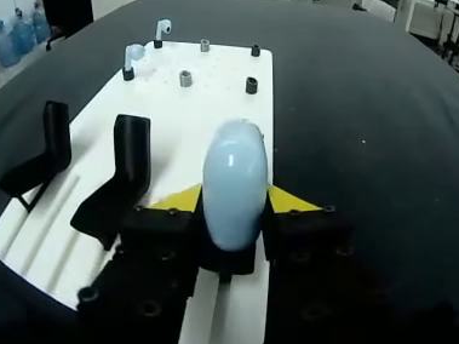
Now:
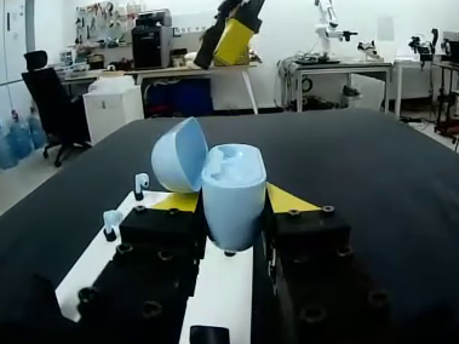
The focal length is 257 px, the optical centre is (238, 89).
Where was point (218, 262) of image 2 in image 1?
[239, 98]
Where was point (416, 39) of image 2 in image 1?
out of view
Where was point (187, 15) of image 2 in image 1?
out of view
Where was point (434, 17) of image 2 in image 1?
out of view
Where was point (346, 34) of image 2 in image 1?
out of view
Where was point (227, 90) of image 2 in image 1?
out of view
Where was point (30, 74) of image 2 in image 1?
out of view
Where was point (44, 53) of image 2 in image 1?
out of view
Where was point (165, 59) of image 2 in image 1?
out of view
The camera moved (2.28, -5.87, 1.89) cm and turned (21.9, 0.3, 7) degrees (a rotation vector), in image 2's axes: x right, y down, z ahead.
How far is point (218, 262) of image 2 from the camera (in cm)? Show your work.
In image 1: (239, 98)
Lens distortion: too large to triangulate
Estimated depth ≈ 18.2 cm
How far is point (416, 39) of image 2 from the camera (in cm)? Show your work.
In image 1: out of view, so can't triangulate
Estimated depth ≈ 243.2 cm
